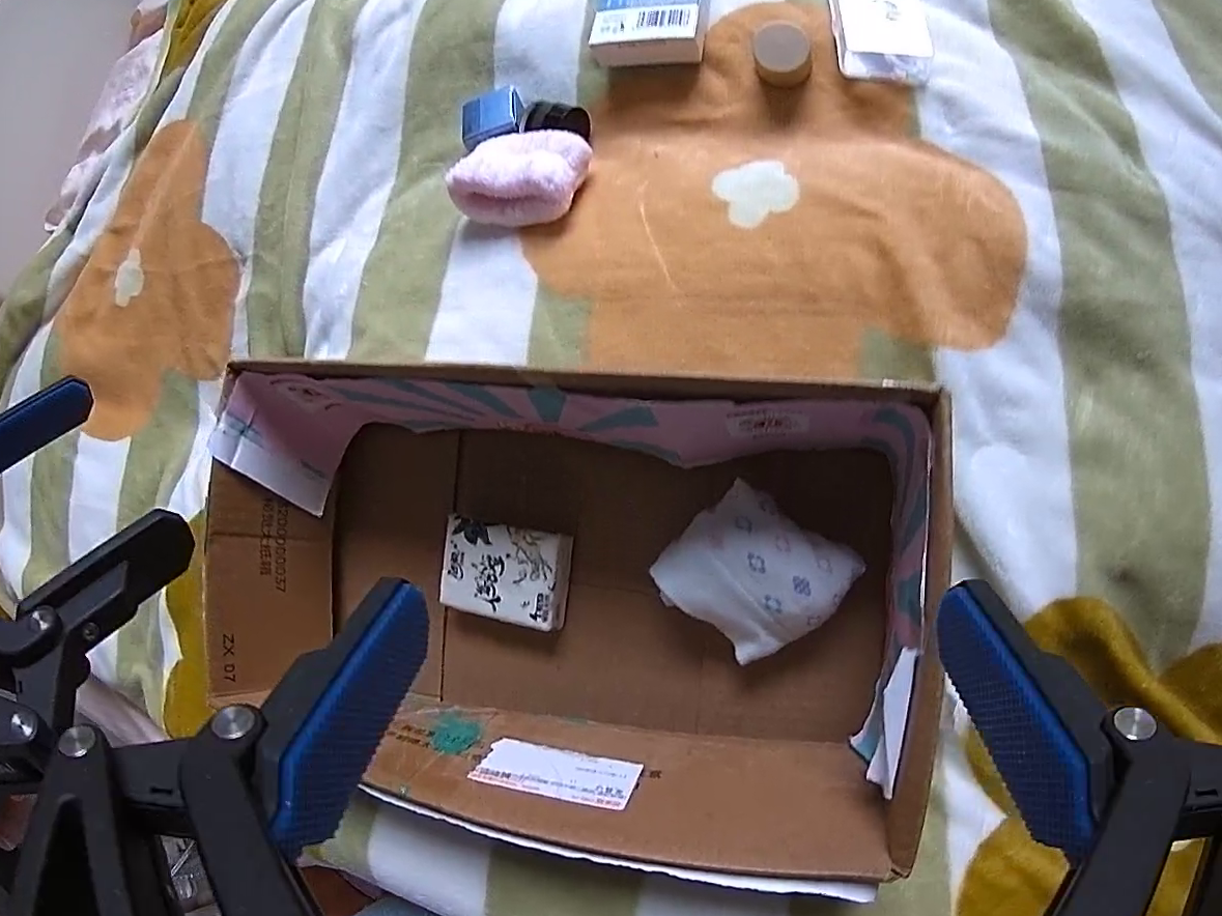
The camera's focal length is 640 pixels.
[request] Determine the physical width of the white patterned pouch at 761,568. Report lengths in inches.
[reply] My estimate is 2.7 inches.
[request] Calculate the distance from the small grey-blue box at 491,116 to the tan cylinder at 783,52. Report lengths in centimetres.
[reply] 18.3 centimetres
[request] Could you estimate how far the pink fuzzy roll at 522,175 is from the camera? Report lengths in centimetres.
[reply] Close to 32.5 centimetres.
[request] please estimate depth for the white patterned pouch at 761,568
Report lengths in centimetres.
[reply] It's roughly 24.4 centimetres from the lens.
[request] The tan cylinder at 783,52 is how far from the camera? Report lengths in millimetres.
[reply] The depth is 310 millimetres.
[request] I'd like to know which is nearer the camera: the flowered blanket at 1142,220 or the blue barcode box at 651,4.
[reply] The flowered blanket, by the look of it.
